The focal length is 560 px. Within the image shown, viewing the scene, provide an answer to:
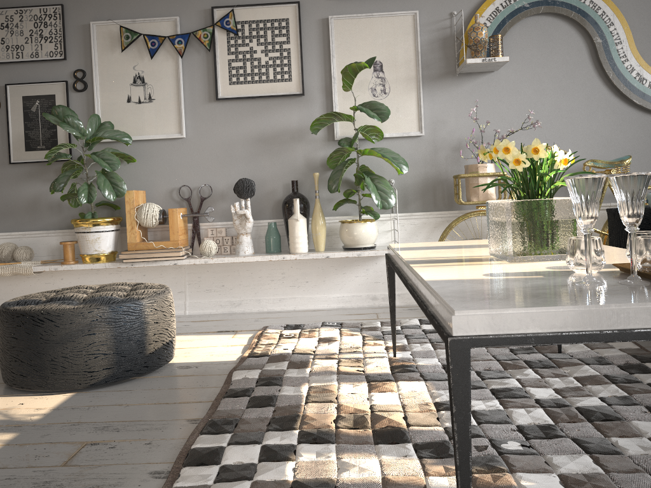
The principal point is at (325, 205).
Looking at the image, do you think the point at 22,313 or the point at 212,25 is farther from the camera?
the point at 212,25

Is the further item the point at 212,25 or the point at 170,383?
the point at 212,25

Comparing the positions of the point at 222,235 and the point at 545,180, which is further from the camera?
the point at 222,235

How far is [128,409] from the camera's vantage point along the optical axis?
2000mm

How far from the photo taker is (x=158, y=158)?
12.2 ft

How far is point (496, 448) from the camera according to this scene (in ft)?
4.94

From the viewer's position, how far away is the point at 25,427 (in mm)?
1881

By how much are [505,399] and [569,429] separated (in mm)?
265

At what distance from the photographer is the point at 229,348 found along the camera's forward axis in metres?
2.79

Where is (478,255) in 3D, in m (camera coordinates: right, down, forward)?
(0.49, 0.16, 1.81)

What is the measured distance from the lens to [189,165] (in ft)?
12.2

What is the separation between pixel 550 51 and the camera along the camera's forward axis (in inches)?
142

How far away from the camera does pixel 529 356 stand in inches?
91.1

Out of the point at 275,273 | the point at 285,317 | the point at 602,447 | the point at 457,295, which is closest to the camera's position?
the point at 457,295

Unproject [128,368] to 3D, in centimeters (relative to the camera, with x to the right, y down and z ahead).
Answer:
(-80, 66, 228)

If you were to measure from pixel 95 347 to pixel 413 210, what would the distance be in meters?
2.14

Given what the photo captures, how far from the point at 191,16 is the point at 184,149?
2.85 feet

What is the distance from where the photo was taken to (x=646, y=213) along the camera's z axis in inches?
117

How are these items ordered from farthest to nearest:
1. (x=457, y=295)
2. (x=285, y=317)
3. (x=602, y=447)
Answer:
(x=285, y=317)
(x=602, y=447)
(x=457, y=295)

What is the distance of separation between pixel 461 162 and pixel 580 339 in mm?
2782

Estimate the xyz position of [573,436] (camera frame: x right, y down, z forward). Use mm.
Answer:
(694, 645, 1572)

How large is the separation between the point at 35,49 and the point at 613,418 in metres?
3.81

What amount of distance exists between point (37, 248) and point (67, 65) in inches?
48.5
